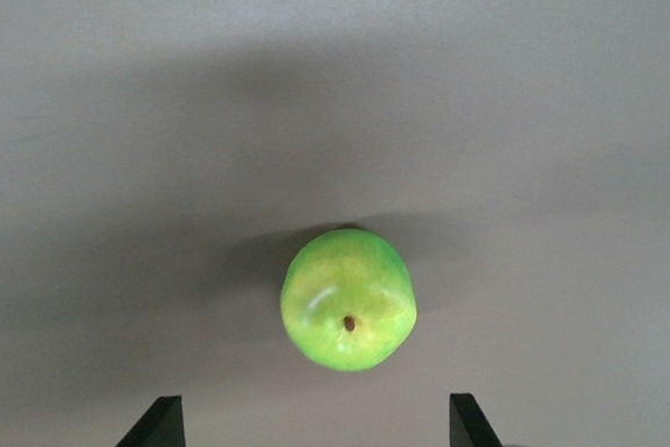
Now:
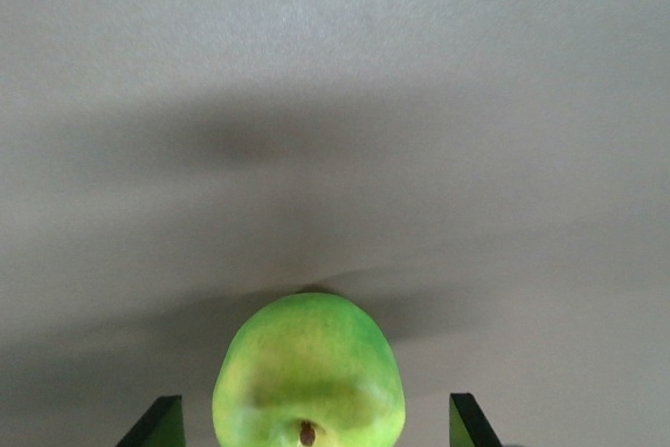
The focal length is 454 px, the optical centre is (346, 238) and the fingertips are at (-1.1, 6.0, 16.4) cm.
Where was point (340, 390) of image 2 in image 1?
[373, 292]
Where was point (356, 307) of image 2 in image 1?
[381, 238]
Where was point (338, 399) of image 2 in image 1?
[372, 298]
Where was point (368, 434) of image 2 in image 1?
[392, 324]
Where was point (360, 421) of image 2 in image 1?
[387, 315]
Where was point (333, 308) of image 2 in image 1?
[367, 238]
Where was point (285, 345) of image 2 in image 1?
[336, 262]
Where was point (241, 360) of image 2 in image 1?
[304, 272]
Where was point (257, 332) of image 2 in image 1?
[314, 253]
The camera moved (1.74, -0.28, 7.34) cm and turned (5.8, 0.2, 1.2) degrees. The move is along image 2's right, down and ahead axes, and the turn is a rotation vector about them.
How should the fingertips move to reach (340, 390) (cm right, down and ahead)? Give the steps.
In image 1: (373, 292)
Lens distortion: small
Corrected for the turn = (373, 292) rotated by (-5.8, -0.2, -1.2) degrees = (373, 339)
Parallax in y = 339 - 390 = -51 px
Pixels from centre = 339 - 238 = 101 px
Depth = (focal length * move down - pixels from centre * move ahead) / parallax = (454 * (-0.28) - 101 * 7.34) / (-51) = (-127.12 - 741.34) / (-51) = -868.46 / (-51) = 17.0 cm
Right of the camera = (x - centre x) * depth / focal length = (340 - 346) * 17.0 / 454 = -0.2 cm
Down from the camera = (y - centre y) * depth / focal length = (390 - 238) * 17.0 / 454 = 5.7 cm
From the fingertips = (right, down, depth) - fingertips = (-0.2, 5.7, 17.0) - (-1.1, 6.0, 16.4) = (0.9, -0.3, 0.6) cm
Would closing now pinch that exact spot? maybe
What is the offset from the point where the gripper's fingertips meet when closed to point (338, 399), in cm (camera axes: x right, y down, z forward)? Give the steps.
In image 1: (372, 298)
Lens distortion: small
Corrected for the turn = (372, 298) rotated by (-5.8, -0.2, -1.2) degrees = (373, 345)
Parallax in y = 345 - 399 = -54 px
Pixels from centre = 345 - 238 = 107 px
Depth = (focal length * move down - pixels from centre * move ahead) / parallax = (454 * (-0.28) - 107 * 7.34) / (-54) = (-127.12 - 785.38) / (-54) = -912.5 / (-54) = 16.9 cm
Right of the camera = (x - centre x) * depth / focal length = (338 - 346) * 16.9 / 454 = -0.3 cm
Down from the camera = (y - centre y) * depth / focal length = (399 - 238) * 16.9 / 454 = 6.0 cm
From the fingertips = (right, down, depth) - fingertips = (-0.3, 6.0, 16.9) - (-1.1, 6.0, 16.4) = (0.8, 0.0, 0.5) cm
Would closing now pinch that exact spot? maybe
